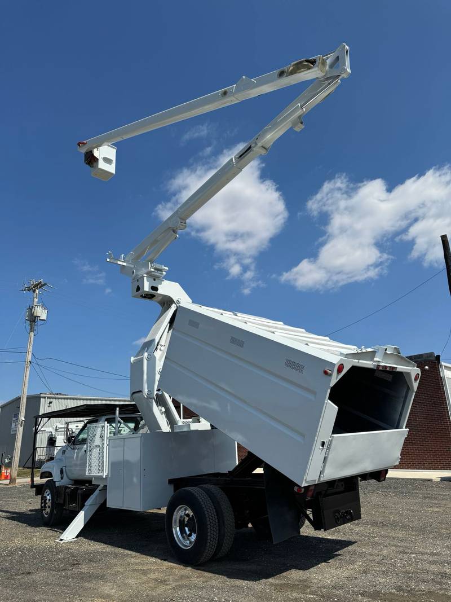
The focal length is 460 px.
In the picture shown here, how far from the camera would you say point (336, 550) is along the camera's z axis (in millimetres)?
6543

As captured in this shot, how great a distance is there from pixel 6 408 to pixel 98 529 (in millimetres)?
33338

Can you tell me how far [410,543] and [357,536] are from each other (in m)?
0.86

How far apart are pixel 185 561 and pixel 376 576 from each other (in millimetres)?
2317

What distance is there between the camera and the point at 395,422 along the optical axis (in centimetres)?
634

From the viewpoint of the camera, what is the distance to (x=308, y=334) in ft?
24.5

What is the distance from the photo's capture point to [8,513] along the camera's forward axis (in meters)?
11.2

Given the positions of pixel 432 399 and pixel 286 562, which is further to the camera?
pixel 432 399

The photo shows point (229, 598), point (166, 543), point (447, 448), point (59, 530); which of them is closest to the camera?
point (229, 598)

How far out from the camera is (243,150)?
7391 mm

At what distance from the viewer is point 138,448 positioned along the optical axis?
23.1ft

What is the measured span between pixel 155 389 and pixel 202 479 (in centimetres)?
154

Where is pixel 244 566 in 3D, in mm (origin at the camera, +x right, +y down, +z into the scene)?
(247, 3369, 5879)

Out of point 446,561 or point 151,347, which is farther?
point 151,347

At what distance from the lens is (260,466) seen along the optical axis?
6.50 meters

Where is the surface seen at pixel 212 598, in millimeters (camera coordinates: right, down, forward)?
(-128, 3007, 4680)

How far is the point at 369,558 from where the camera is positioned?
6.09 m

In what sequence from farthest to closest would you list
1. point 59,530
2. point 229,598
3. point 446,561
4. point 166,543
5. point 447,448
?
point 447,448 → point 59,530 → point 166,543 → point 446,561 → point 229,598

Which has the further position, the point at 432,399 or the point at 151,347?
the point at 432,399

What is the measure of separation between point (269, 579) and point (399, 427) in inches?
100

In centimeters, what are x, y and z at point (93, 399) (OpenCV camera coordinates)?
(-1082, 806, 3800)

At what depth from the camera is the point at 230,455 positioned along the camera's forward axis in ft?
27.4

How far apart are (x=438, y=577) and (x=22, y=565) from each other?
5275mm
